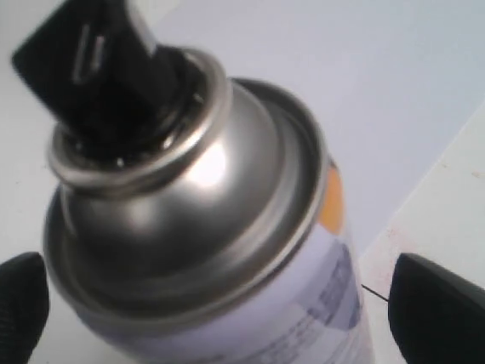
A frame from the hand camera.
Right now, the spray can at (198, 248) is 6.0 centimeters from the gripper tips.
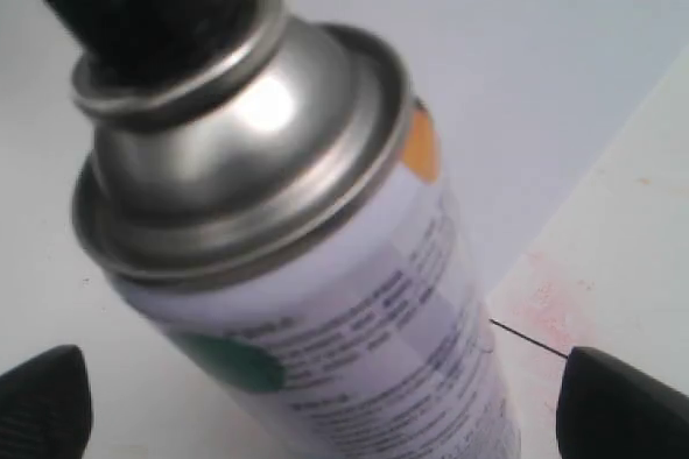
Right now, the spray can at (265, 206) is 6.1 centimeters from the gripper tips.
